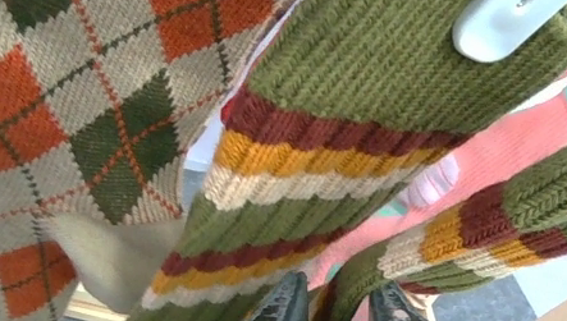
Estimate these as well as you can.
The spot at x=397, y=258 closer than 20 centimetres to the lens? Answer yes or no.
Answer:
Yes.
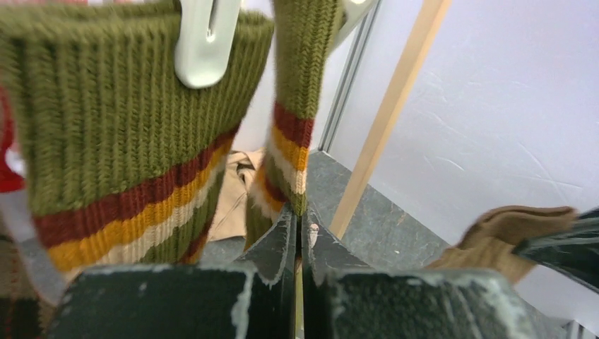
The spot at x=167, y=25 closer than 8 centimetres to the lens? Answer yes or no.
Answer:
No.
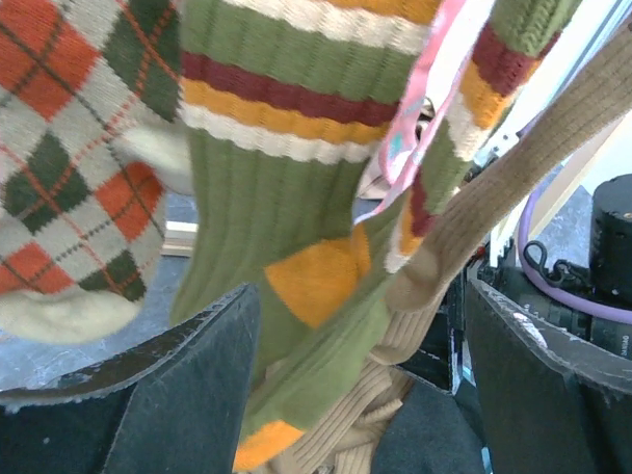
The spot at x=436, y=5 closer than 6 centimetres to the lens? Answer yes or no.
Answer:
No.
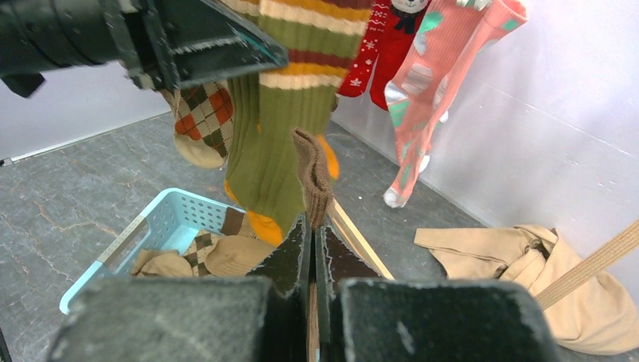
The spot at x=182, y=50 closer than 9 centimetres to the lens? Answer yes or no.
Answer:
No.
